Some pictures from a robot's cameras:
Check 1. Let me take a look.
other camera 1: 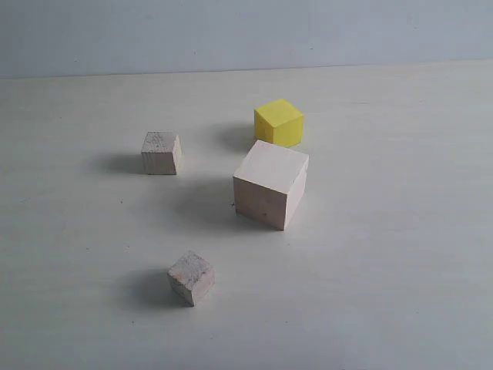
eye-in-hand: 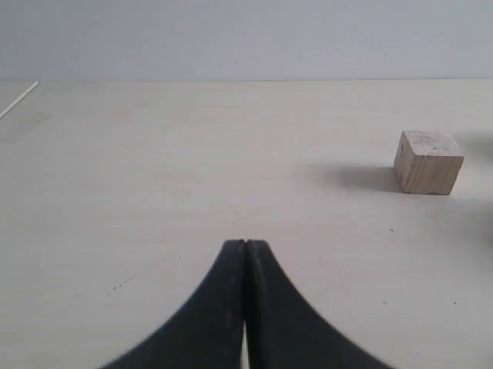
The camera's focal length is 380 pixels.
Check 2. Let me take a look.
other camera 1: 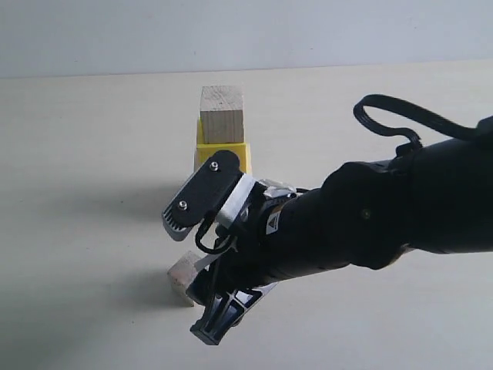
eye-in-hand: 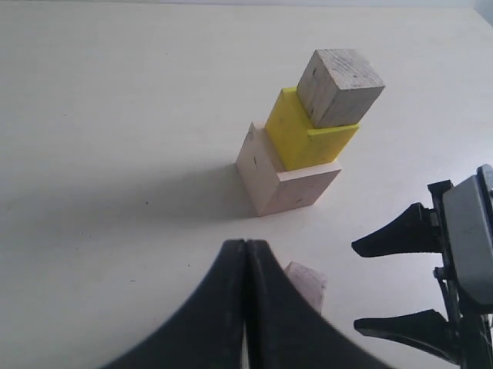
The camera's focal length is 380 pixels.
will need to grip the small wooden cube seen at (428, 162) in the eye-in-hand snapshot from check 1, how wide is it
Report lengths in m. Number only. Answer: 0.072
